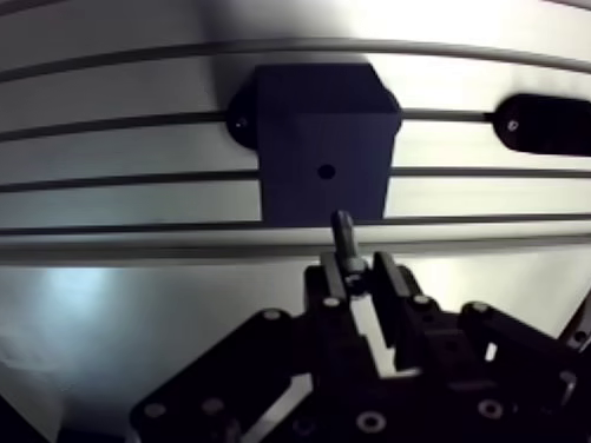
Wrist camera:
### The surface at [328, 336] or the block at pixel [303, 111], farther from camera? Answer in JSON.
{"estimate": "block at pixel [303, 111]"}

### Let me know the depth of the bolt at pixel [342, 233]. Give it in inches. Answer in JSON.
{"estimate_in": 7.8}

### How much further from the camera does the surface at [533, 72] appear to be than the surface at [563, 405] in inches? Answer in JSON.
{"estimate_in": 7.2}

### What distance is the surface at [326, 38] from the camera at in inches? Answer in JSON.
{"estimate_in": 10.5}

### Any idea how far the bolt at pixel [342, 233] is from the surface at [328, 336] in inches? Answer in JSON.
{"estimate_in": 3.4}

